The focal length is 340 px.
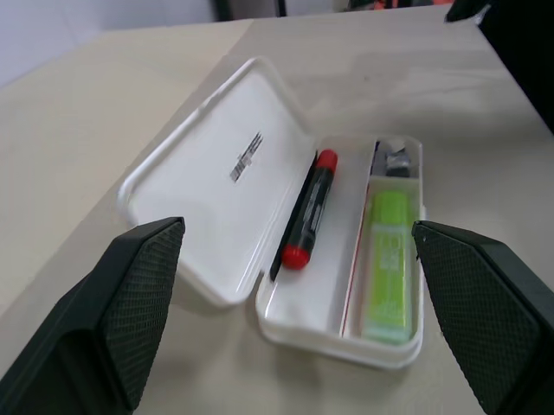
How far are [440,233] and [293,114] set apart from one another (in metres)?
0.222

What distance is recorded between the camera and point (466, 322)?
74 millimetres

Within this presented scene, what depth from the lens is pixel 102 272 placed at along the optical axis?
2.61 inches

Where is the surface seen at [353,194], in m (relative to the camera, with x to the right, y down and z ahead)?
(0.061, -0.011, 0.266)

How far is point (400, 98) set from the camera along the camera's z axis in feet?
1.222

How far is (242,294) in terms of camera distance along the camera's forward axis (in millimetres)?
203

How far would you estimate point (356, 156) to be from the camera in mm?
296

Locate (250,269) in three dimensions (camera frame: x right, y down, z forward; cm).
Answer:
(-1.5, 3.8, 21.5)

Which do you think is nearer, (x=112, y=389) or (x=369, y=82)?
(x=112, y=389)

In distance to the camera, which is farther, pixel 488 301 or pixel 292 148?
pixel 292 148

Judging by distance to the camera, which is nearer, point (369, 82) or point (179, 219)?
point (179, 219)

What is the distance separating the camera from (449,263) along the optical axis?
0.083 meters

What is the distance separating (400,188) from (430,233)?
168 mm

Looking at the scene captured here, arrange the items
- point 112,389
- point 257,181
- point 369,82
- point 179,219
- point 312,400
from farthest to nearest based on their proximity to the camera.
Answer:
point 369,82 > point 257,181 > point 312,400 > point 179,219 > point 112,389

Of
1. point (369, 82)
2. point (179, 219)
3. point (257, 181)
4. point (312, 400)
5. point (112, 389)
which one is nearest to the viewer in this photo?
point (112, 389)

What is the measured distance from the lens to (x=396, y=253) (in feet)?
0.697

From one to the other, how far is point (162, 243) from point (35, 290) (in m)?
0.238

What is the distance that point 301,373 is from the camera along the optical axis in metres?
0.183

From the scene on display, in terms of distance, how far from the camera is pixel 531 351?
2.26 inches

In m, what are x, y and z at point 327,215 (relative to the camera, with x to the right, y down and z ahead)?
(0.039, 0.005, 0.254)

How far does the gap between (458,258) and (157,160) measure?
0.139 meters

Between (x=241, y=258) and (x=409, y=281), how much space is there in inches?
3.98

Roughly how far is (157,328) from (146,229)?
0.078 ft
